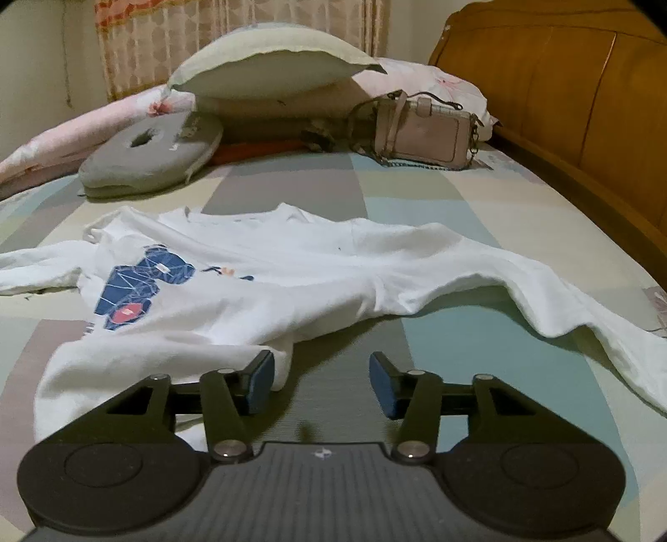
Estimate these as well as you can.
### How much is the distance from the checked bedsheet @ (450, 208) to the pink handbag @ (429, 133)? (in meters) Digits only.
0.236

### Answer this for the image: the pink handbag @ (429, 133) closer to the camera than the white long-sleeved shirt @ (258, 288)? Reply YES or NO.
NO.

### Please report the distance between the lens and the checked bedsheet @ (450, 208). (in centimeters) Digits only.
42.7

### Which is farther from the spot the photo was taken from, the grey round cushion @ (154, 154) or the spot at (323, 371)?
grey round cushion @ (154, 154)

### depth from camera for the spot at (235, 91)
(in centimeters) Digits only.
54.3

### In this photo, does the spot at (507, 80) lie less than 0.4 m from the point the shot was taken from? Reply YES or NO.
NO.

